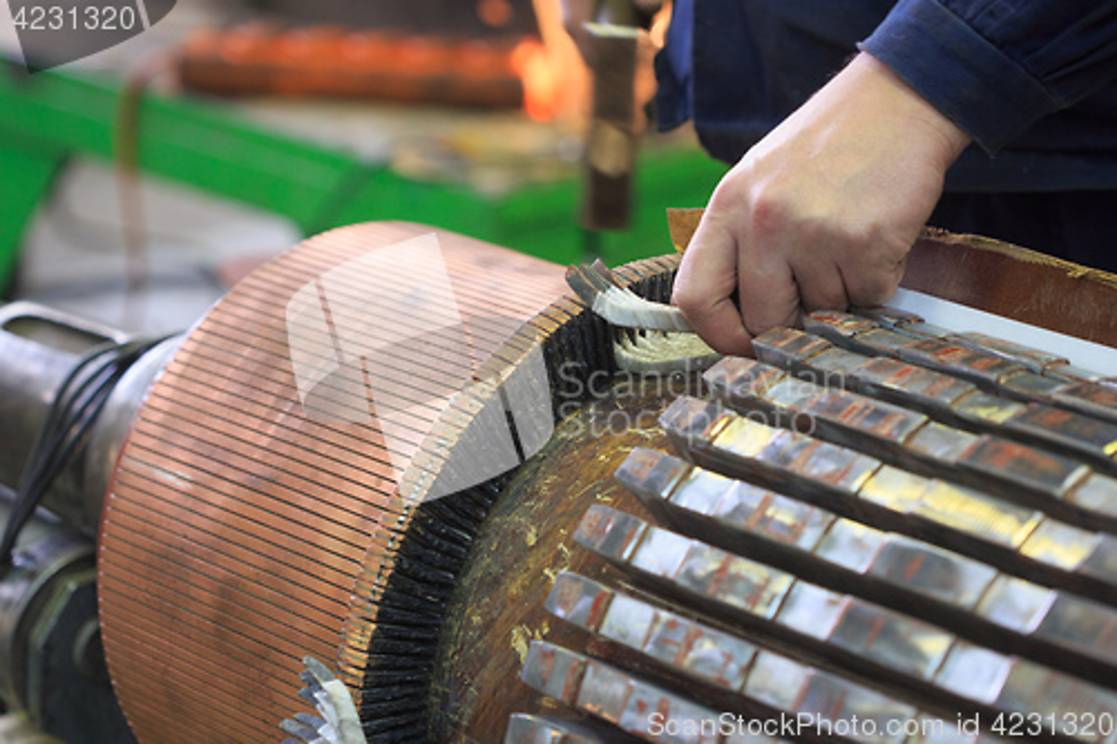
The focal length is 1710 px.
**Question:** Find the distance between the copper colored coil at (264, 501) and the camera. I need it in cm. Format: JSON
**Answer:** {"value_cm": 103.9}

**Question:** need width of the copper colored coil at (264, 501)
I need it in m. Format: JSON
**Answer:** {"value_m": 0.180}

